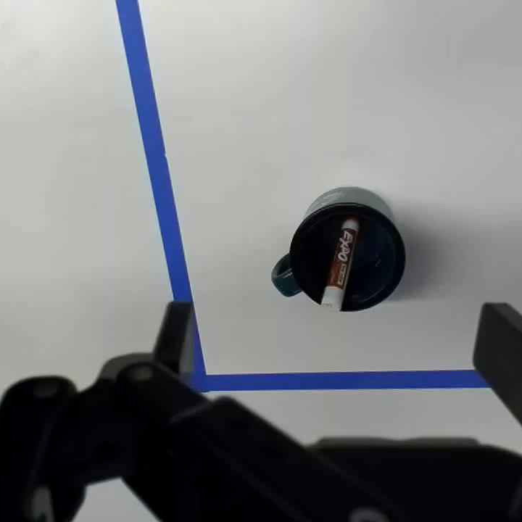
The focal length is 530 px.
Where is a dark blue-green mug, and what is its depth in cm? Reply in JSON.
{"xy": [303, 267], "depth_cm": 49.2}
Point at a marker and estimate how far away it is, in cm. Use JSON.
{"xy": [332, 299], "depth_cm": 47.7}
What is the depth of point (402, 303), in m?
0.579
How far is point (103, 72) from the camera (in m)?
0.552
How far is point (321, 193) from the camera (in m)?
0.552
